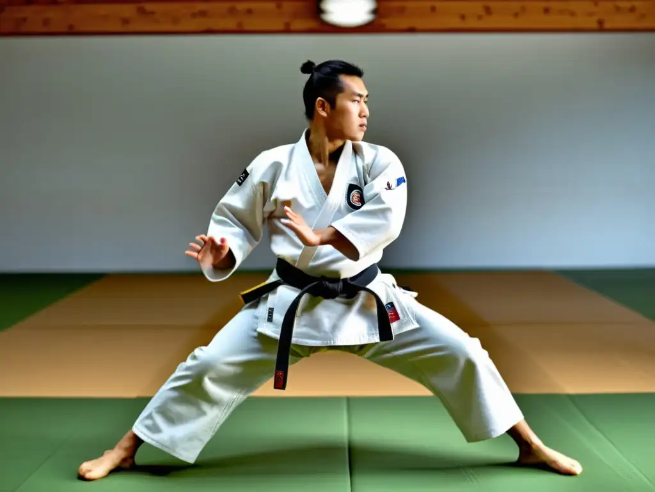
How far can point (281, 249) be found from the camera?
2.05 meters

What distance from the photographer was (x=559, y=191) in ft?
19.7

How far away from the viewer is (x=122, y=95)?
5934mm

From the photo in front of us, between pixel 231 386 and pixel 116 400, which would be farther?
pixel 116 400

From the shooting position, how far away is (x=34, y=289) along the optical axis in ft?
17.4

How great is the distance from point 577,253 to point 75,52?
4.73 m

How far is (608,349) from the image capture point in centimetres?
349

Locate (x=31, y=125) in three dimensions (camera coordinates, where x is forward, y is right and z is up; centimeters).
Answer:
(597, -259, 105)

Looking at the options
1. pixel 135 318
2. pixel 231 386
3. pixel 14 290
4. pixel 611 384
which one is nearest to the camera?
pixel 231 386

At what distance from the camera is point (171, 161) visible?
600 cm

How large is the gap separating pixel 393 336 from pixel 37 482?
114 cm

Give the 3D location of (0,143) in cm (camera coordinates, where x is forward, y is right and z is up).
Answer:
(600, -287, 90)

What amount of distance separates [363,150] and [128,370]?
1.75m

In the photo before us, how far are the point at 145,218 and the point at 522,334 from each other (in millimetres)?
3601

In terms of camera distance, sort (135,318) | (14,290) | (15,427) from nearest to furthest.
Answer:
(15,427), (135,318), (14,290)

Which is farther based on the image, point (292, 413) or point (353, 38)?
point (353, 38)

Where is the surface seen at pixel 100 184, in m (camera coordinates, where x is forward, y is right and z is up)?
(6.04, -2.01, 0.55)

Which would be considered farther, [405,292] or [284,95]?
[284,95]

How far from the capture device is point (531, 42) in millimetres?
5871

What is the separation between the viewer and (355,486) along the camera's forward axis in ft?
6.55

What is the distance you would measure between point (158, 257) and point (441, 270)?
251 cm

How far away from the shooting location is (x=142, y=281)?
5613 millimetres

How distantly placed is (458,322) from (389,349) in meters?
2.13
